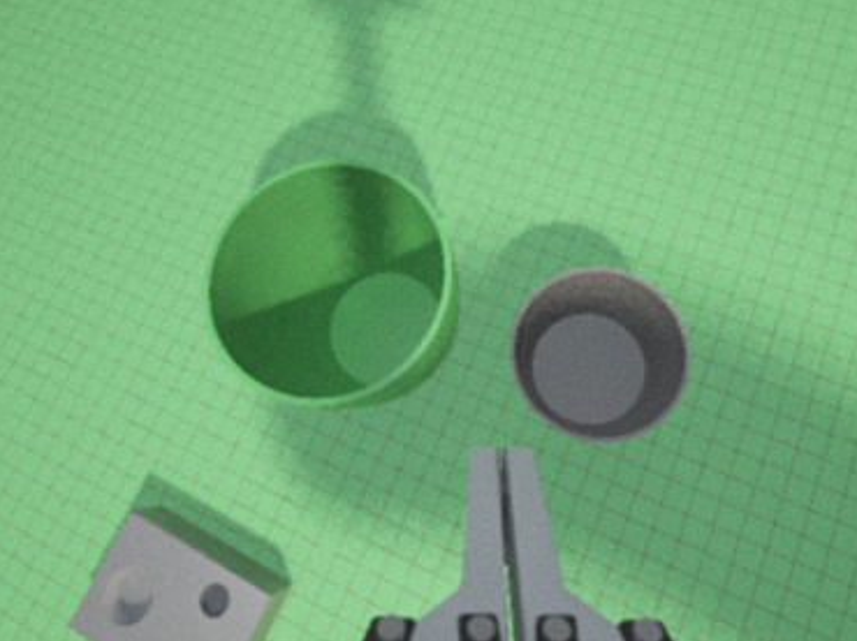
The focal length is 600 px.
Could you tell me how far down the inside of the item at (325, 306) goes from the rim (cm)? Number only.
7

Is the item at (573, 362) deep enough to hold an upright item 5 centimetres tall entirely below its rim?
no

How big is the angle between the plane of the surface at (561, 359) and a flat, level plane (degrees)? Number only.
0

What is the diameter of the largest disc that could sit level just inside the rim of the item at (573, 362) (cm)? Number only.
5

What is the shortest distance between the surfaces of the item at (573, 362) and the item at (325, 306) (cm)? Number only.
2

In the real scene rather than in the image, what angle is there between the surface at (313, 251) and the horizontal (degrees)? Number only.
80

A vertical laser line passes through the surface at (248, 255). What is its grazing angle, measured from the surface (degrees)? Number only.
3

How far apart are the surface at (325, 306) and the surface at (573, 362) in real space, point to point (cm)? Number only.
10

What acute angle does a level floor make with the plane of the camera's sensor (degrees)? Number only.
16

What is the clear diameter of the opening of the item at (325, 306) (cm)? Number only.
7

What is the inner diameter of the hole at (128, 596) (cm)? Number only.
2

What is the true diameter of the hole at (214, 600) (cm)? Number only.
1

